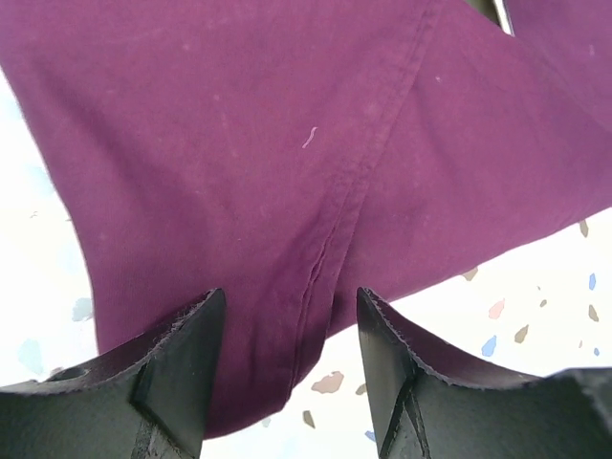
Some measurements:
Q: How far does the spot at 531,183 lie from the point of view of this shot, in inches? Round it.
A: The spot at 531,183 appears at a camera distance of 8 in.
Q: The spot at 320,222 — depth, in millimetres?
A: Looking through the camera, the spot at 320,222 is about 156 mm away.
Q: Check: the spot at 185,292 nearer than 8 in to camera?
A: Yes
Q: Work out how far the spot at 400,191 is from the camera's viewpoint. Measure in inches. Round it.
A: The z-distance from the camera to the spot at 400,191 is 7 in.
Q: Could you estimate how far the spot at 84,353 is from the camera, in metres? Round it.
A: The spot at 84,353 lies at roughly 0.17 m from the camera.
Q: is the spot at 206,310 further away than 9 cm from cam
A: Yes
